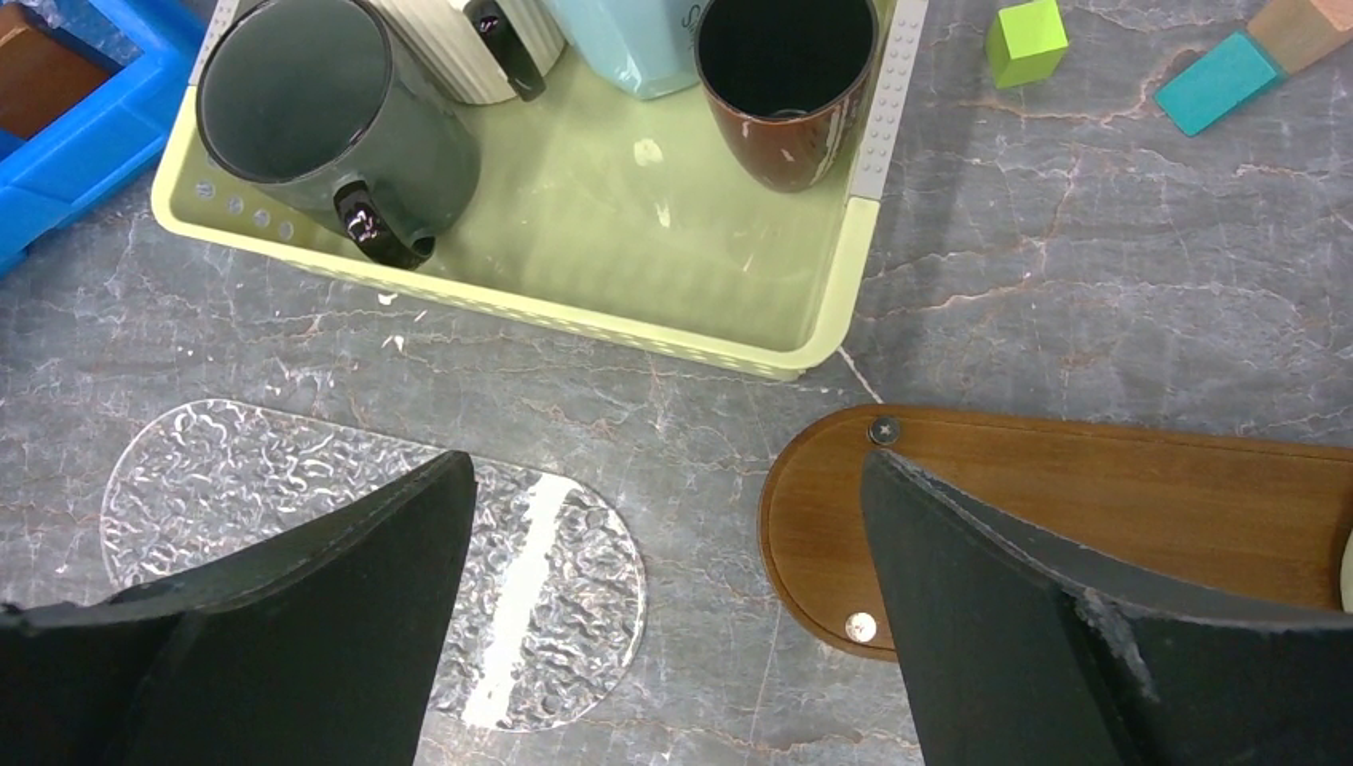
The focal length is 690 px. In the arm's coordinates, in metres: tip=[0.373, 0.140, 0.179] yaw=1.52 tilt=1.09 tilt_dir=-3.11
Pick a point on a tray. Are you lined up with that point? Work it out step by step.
Tray: at (623, 243)
Going straight down, the gripper lands at: (728, 493)
Error right in the image ≈ -0.050 m
Error up in the image ≈ 0.122 m
Image right, in the arm's axes = (cos(yaw), sin(yaw)) = (cos(1.52), sin(1.52)) = (0.051, 0.999)
Image up, in the arm's axes = (-sin(yaw), cos(yaw)) = (-0.999, 0.051)
Move = error right × image right + error up × image up = -0.050 × (0.051, 0.999) + 0.122 × (-0.999, 0.051) = (-0.124, -0.044) m
Goal = tip + move = (0.373, 0.140) + (-0.124, -0.044) = (0.249, 0.096) m
Length of the move = √((-0.124)² + (-0.044)²) = 0.132 m
Lined up (within 0.02 m)? 0.132 ≥ 0.02, so no
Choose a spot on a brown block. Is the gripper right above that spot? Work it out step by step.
Brown block: at (1312, 32)
Going straight down, the gripper lands at: (728, 493)
Error right in the image ≈ 0.245 m
Error up in the image ≈ 0.186 m
Image right, in the arm's axes = (cos(yaw), sin(yaw)) = (cos(1.52), sin(1.52)) = (0.051, 0.999)
Image up, in the arm's axes = (-sin(yaw), cos(yaw)) = (-0.999, 0.051)
Move = error right × image right + error up × image up = 0.245 × (0.051, 0.999) + 0.186 × (-0.999, 0.051) = (-0.173, 0.254) m
Goal = tip + move = (0.373, 0.140) + (-0.173, 0.254) = (0.200, 0.394) m
Length of the move = √((-0.173)² + 0.254²) = 0.307 m
Lined up (within 0.02 m)? 0.307 ≥ 0.02, so no
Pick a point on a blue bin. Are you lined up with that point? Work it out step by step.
Blue bin: at (63, 168)
Going straight down, the gripper lands at: (728, 493)
Error right in the image ≈ -0.336 m
Error up in the image ≈ 0.164 m
Image right, in the arm's axes = (cos(yaw), sin(yaw)) = (cos(1.52), sin(1.52)) = (0.051, 0.999)
Image up, in the arm's axes = (-sin(yaw), cos(yaw)) = (-0.999, 0.051)
Move = error right × image right + error up × image up = -0.336 × (0.051, 0.999) + 0.164 × (-0.999, 0.051) = (-0.181, -0.327) m
Goal = tip + move = (0.373, 0.140) + (-0.181, -0.327) = (0.192, -0.187) m
Length of the move = √((-0.181)² + (-0.327)²) = 0.374 m
Lined up (within 0.02 m)? 0.374 ≥ 0.02, so no
